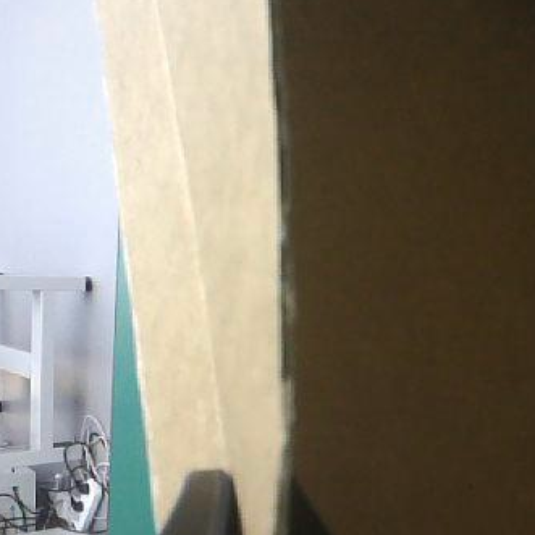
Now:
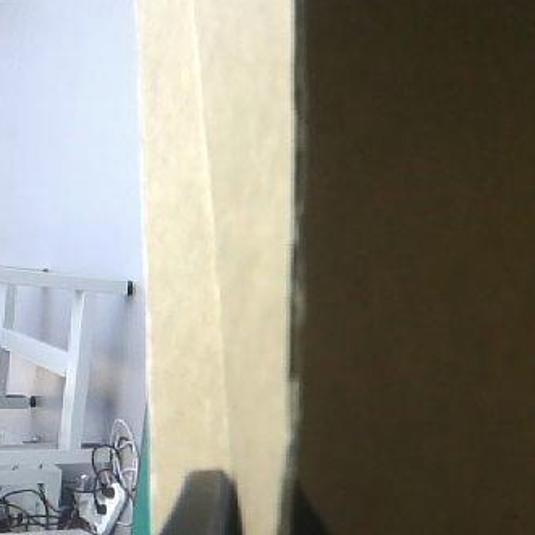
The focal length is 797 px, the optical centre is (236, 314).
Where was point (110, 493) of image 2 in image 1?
[86, 489]
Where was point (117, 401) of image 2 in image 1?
[84, 398]
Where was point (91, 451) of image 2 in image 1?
[63, 450]
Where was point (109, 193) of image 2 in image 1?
[58, 190]
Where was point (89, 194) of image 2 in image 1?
[39, 194]
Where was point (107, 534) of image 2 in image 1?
[85, 530]
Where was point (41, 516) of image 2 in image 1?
[17, 519]
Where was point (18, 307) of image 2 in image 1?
out of view
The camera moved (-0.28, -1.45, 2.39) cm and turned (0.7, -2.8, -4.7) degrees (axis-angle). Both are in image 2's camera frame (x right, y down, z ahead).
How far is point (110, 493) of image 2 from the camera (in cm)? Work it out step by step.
Match in image 1: (86, 489)
Lens distortion: small
Without the rotation = (86, 489) rotated by (-0.7, 2.8, 4.7) degrees = (112, 486)
Disparity in y = 486 − 493 = -7 px, too small to triangulate
Estimated depth ≈ 257.0 cm
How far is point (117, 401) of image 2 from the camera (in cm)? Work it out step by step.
Match in image 1: (84, 398)
Lens distortion: small
Without the rotation = (84, 398) rotated by (-0.7, 2.8, 4.7) degrees = (117, 396)
Disparity in y = 396 − 401 = -5 px, too small to triangulate
Estimated depth ≈ 259.8 cm
